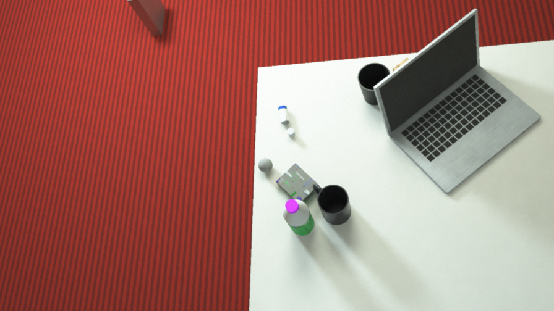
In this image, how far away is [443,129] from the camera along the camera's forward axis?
129.6 centimetres

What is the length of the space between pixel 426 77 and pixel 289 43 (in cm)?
109.4

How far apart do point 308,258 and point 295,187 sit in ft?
0.611

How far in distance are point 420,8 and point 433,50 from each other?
3.563 feet

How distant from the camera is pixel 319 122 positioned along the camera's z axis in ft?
4.555

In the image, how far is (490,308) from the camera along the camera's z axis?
112.7cm

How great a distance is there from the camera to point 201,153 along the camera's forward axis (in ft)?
6.956

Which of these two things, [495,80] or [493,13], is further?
[493,13]

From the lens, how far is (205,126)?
2.167 m

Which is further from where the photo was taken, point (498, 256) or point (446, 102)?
point (446, 102)

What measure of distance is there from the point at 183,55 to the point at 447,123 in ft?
4.672

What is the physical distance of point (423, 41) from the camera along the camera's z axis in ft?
6.940

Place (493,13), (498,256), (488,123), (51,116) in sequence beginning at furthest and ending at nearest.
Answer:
(51,116) > (493,13) > (488,123) > (498,256)

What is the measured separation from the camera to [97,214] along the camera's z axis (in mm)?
2108

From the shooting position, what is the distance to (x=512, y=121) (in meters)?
1.269

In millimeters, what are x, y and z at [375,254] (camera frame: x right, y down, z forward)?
(244, 246, 1222)

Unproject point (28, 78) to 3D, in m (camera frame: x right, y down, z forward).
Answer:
(-1.246, -0.390, 2.476)
